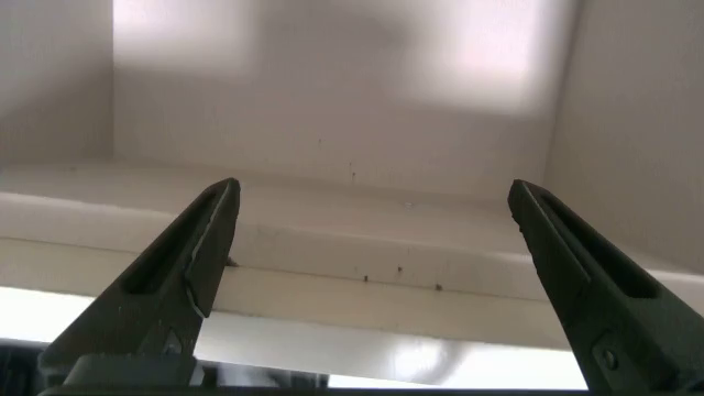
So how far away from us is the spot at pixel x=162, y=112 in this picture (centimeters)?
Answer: 25.1 cm or so.
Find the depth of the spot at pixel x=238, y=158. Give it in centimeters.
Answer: 25.5 cm from the camera.
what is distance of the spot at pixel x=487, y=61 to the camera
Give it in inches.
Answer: Approximately 9.5 in.
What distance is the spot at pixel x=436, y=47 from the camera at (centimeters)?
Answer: Estimated at 24.0 cm.
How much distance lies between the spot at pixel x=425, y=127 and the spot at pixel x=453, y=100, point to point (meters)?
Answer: Roughly 0.026 m.
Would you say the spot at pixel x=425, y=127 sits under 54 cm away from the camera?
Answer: Yes.
